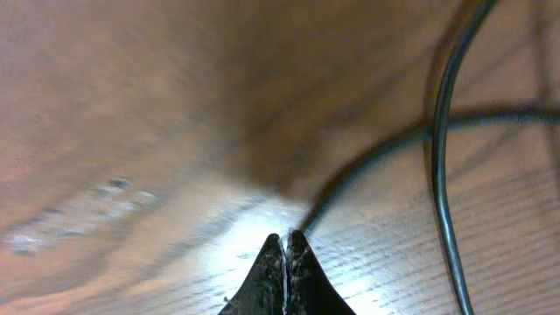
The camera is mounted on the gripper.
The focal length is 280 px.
What distance is the surface at (213, 49) from the camera at? Give it in millimetres.
Answer: 113
the camera and the surface at (30, 216) more than 60 mm apart?
Answer: Yes
Depth to the surface at (362, 136), please. Give it in millimetres.
Answer: 114
How far away does the surface at (272, 108) sit from the point where this was shot? Give it in millimetres.
Answer: 115
From the camera's point of view, is the surface at (242, 76) more than 65 mm away?
Answer: Yes
what is distance of the surface at (432, 160) to the camera
Give it in millimetres.
Answer: 112
distance from camera to the surface at (84, 20)? Give it in millimetres.
Answer: 116
Based on this photo, what's the distance between the surface at (272, 108) and the surface at (362, 136)? Give it in millimetres.
Answer: 38
